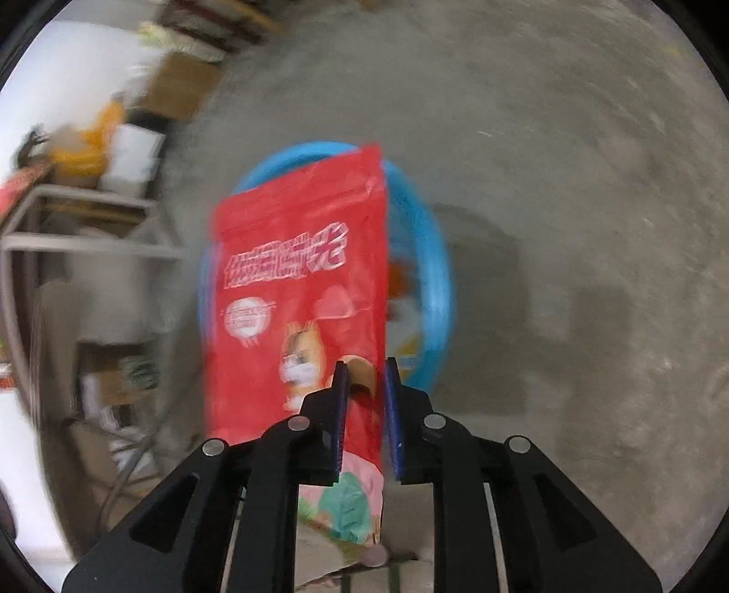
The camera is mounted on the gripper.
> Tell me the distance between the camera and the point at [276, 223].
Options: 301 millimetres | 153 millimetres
153 millimetres
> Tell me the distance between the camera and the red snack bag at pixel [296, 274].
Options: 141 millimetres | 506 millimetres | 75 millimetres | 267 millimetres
141 millimetres
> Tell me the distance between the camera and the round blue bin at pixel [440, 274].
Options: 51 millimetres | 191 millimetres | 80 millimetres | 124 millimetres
124 millimetres
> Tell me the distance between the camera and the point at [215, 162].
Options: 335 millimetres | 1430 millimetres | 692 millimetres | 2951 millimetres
692 millimetres
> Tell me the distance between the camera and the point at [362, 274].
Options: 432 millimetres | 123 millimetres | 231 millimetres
123 millimetres
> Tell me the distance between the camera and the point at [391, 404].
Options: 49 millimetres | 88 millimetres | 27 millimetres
88 millimetres
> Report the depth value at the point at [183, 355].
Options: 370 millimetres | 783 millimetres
783 millimetres
